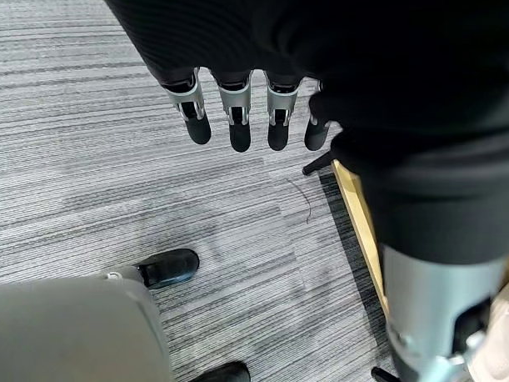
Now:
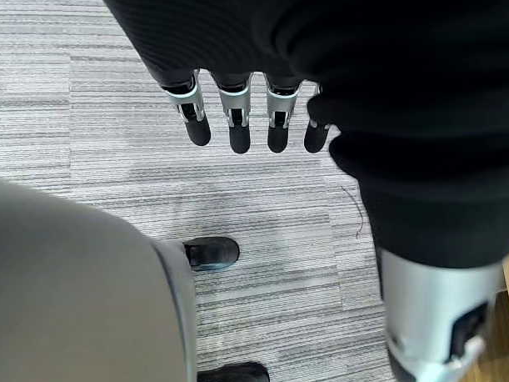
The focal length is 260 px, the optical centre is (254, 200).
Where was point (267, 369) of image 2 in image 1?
[246, 364]
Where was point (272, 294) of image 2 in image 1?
[239, 293]
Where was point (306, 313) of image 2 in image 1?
[274, 302]
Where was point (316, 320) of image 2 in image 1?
[284, 307]
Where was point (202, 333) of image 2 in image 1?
[174, 348]
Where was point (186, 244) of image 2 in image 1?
[141, 265]
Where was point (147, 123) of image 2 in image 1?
[75, 147]
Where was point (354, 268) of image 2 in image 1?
[310, 251]
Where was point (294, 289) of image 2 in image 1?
[258, 282]
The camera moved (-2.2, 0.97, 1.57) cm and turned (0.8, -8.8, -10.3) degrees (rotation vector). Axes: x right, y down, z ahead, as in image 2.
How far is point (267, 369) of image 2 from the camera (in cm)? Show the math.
Match in image 1: (246, 364)
Lens distortion: small
Corrected for the turn = (246, 364) rotated by (-0.8, 8.8, 10.3) degrees = (256, 368)
Disparity in x = 256 - 267 = -11 px
Pixels from centre = 256 - 254 = 2 px
Depth = (focal length × move right - pixels from centre × move ahead) / disparity = (260 × (-2.2) - 2 × 1.57) / (-11) = (-572 - 3.14) / (-11) = -575.14 / (-11) = 52.3 cm
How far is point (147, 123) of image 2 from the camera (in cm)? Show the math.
Match in image 1: (75, 147)
Lens distortion: small
Corrected for the turn = (75, 147) rotated by (-0.8, 8.8, 10.3) degrees = (139, 130)
Disparity in x = 139 - 147 = -8 px, too small to triangulate
Depth ≈ 55.8 cm
